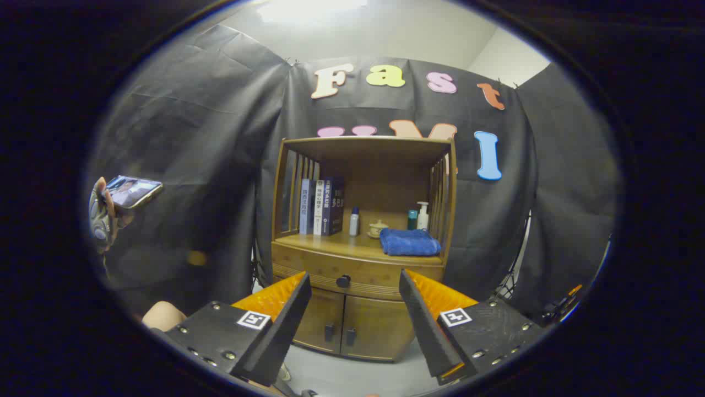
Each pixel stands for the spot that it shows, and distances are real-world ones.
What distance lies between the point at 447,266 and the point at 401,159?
666 mm

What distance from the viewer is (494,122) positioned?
72.9cm

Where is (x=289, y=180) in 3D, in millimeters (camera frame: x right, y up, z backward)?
(-360, 155, -905)

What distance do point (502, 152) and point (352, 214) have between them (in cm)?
93.8

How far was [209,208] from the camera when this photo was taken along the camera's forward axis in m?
0.557

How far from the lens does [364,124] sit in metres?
0.859

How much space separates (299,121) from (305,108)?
0.114m

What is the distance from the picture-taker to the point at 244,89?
59.1 cm

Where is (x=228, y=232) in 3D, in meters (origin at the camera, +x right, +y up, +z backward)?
(-0.616, -0.148, -0.694)

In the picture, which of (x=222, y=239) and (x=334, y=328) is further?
(x=222, y=239)

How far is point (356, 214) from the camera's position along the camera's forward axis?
76.0 centimetres

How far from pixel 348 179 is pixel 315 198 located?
21.2 centimetres

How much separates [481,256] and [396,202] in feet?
1.999

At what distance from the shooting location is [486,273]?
77.9 cm

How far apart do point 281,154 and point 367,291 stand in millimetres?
572

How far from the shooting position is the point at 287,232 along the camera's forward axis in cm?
63.4

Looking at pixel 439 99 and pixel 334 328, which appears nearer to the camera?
pixel 334 328

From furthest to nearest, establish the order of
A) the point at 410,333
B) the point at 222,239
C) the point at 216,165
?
the point at 222,239
the point at 216,165
the point at 410,333

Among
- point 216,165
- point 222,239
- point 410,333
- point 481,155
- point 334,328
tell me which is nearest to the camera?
point 410,333

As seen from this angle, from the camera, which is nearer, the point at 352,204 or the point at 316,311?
the point at 316,311

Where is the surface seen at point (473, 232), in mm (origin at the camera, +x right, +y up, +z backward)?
(610, -162, -792)

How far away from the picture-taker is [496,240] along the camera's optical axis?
0.765 meters

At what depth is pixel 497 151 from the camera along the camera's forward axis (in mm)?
744
